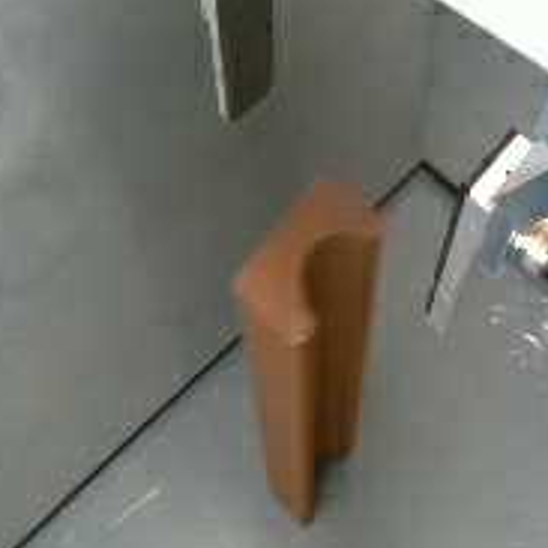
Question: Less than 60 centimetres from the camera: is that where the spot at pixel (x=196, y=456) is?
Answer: yes

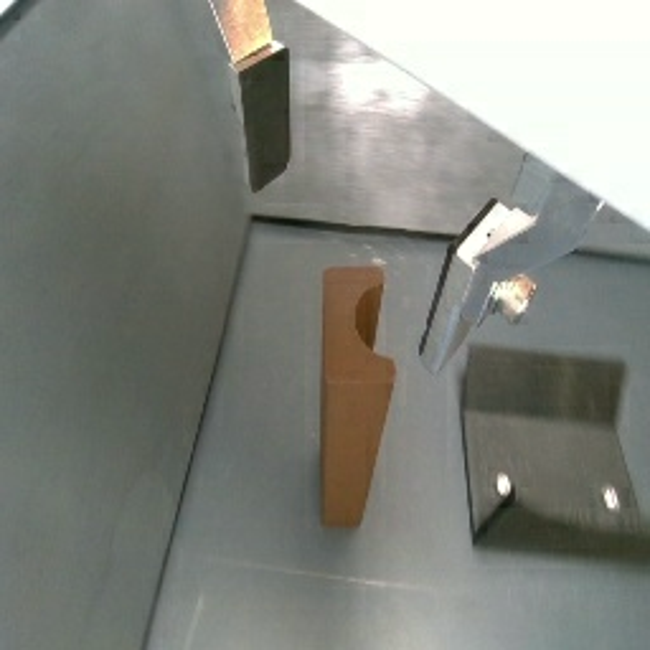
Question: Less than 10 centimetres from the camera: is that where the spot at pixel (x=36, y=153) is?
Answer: no

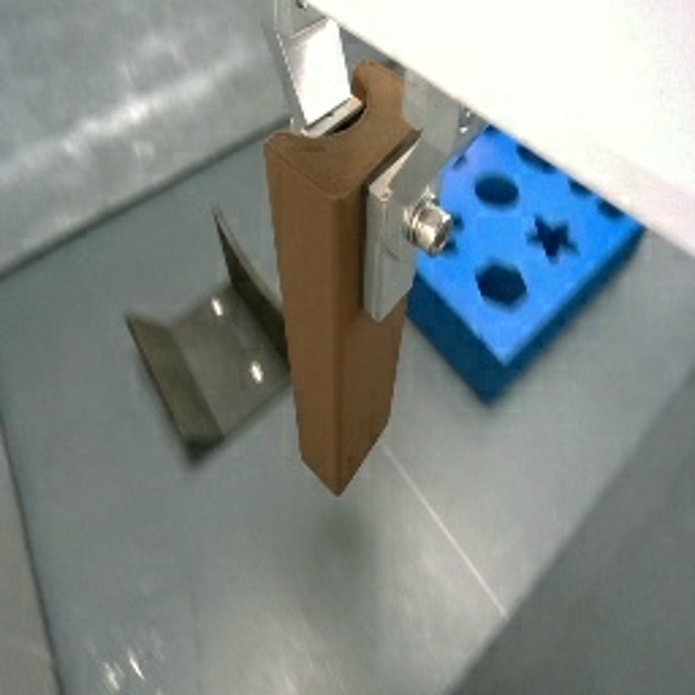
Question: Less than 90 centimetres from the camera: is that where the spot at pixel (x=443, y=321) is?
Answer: yes

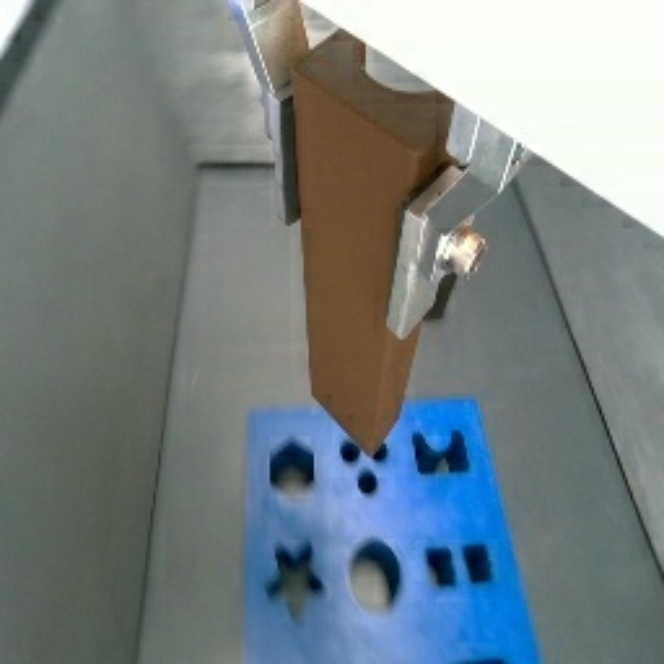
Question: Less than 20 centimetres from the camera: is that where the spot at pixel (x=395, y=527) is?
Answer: no

